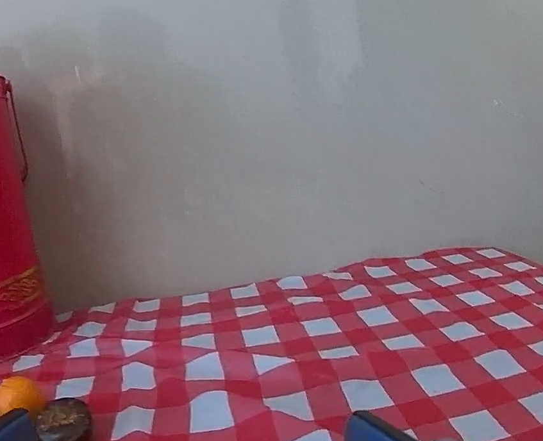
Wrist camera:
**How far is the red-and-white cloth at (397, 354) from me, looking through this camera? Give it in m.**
0.356 m.

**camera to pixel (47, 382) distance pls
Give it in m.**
0.354 m.

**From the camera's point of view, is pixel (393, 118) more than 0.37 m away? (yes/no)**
Yes.

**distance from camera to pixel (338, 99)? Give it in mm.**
575 mm.

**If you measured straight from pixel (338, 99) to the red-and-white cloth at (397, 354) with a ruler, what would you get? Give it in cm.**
33.3 cm.

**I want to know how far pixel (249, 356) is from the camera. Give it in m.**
0.362 m.

